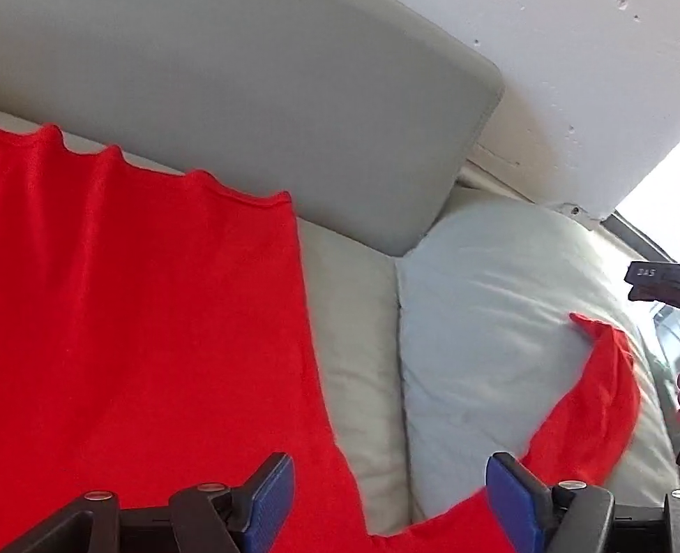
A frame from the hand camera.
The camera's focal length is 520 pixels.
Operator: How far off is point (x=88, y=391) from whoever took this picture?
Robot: Around 29.7 cm
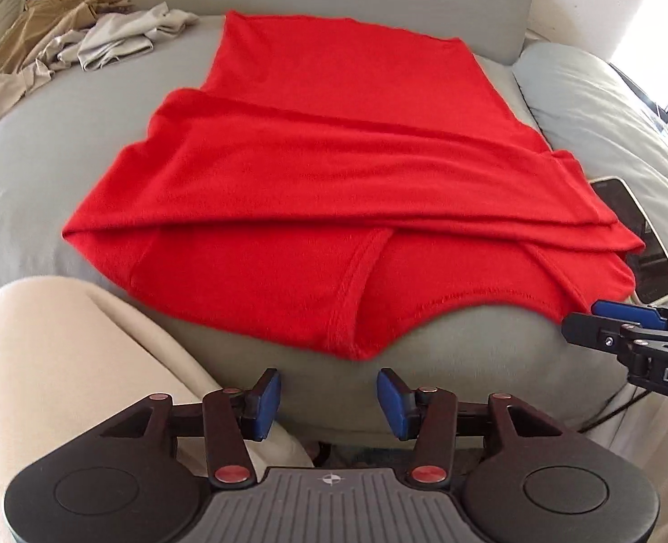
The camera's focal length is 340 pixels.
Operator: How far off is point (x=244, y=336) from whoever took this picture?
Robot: Around 15.5 cm
